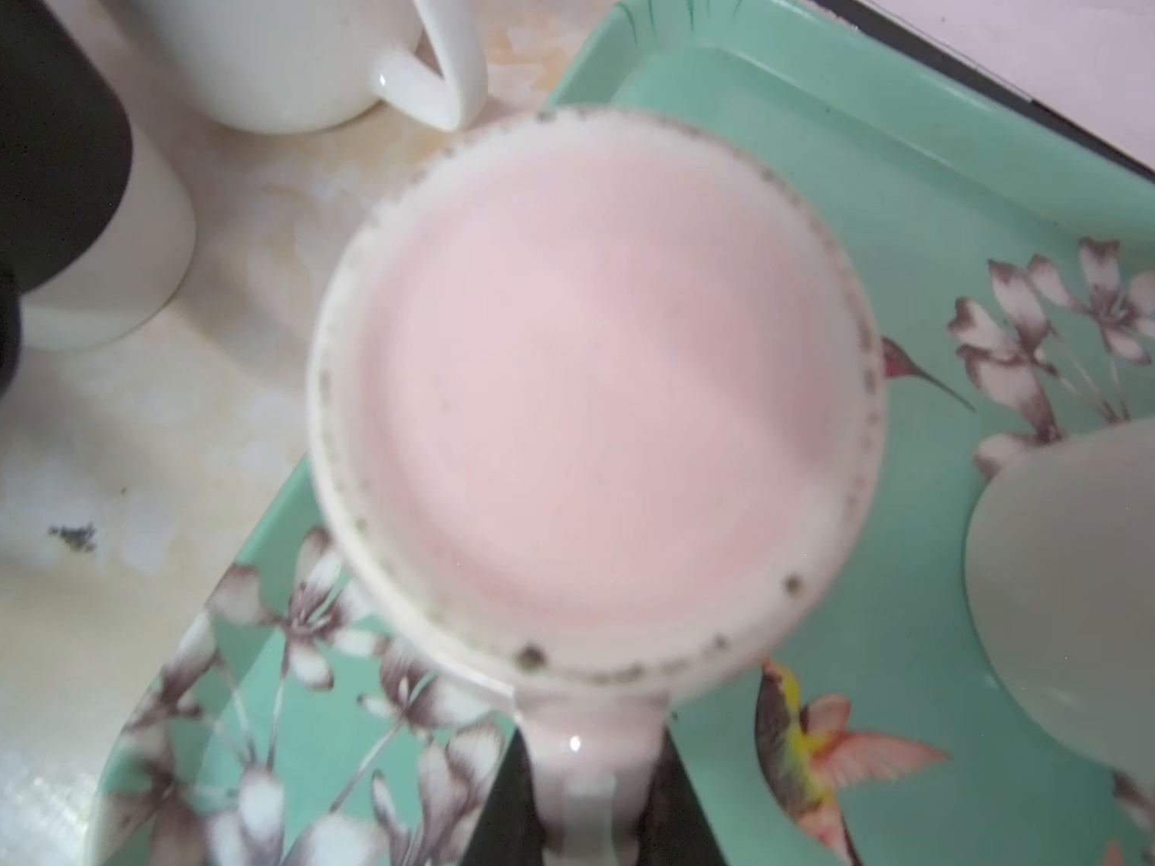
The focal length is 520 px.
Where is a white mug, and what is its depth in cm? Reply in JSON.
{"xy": [275, 65], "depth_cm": 14.7}
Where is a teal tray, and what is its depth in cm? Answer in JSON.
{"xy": [281, 803], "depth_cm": 12.7}
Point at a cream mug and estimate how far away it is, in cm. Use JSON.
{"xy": [572, 356], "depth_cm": 5.3}
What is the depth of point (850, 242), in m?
0.174
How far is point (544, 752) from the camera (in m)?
0.065
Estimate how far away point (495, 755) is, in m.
0.132
